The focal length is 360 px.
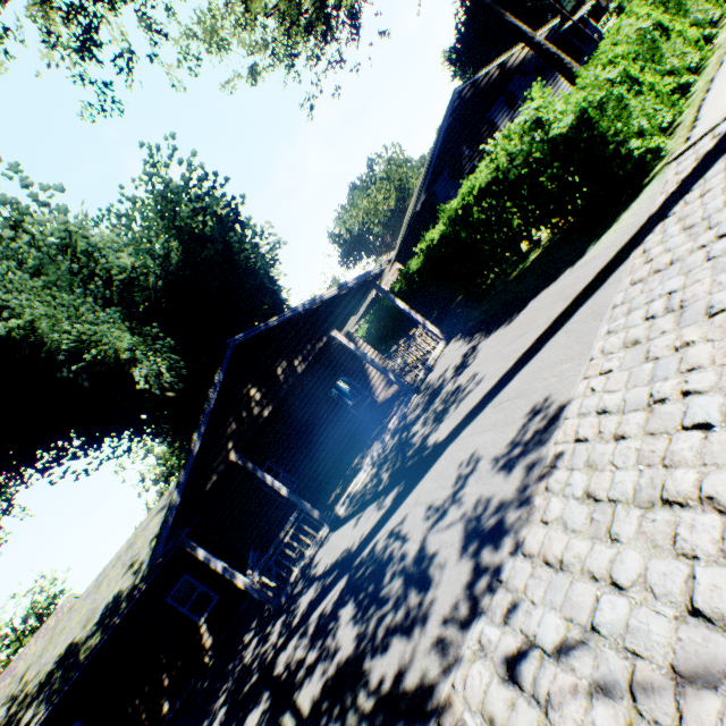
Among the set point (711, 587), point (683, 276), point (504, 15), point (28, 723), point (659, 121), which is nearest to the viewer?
point (711, 587)

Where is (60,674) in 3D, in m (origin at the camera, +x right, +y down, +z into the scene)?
(-9.98, 10.28, 11.98)

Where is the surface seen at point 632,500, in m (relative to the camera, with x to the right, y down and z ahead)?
(2.34, 1.19, 3.15)

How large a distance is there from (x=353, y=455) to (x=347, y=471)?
107 cm

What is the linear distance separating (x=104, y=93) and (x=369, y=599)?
15.0 meters

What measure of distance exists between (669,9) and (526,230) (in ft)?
19.7

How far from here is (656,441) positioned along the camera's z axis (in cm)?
332

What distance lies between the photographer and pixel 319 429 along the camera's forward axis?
16438 millimetres

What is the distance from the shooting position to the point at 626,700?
2305 mm

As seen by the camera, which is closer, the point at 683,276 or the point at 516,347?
the point at 683,276

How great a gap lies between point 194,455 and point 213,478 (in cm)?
95

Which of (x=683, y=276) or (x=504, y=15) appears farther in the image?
(x=504, y=15)

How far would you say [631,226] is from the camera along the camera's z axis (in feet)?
22.0

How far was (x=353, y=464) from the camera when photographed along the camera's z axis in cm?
1347

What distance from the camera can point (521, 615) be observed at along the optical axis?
3.40m

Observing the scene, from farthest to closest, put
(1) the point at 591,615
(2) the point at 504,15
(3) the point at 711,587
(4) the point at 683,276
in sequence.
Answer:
(2) the point at 504,15 → (4) the point at 683,276 → (1) the point at 591,615 → (3) the point at 711,587

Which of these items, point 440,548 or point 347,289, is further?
point 347,289

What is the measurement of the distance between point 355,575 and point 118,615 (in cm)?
1007

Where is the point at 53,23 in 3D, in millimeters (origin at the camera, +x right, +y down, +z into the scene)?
(-11044, -12138, 12969)

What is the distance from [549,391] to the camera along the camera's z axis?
5.49m

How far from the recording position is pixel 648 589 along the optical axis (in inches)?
102

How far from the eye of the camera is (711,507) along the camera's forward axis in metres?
2.58

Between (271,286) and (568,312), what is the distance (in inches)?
862
